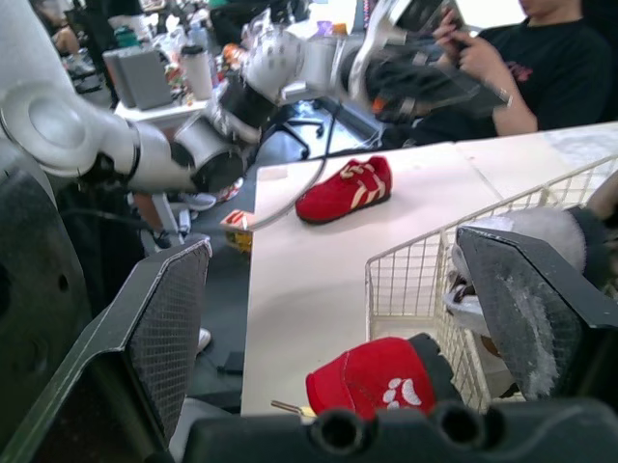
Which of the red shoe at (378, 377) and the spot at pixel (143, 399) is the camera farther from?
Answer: The red shoe at (378, 377).
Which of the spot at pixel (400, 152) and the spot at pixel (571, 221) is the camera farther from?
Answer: The spot at pixel (400, 152).
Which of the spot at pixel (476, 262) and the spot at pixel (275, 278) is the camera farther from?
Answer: The spot at pixel (275, 278).
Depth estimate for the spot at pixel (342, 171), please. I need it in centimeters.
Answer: 58.3 cm.
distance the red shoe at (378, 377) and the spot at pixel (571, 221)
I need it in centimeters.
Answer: 12.8 cm.
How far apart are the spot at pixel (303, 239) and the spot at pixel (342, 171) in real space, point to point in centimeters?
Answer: 12.4 cm.
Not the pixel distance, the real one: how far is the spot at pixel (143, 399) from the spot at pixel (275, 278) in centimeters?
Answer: 43.3 cm.
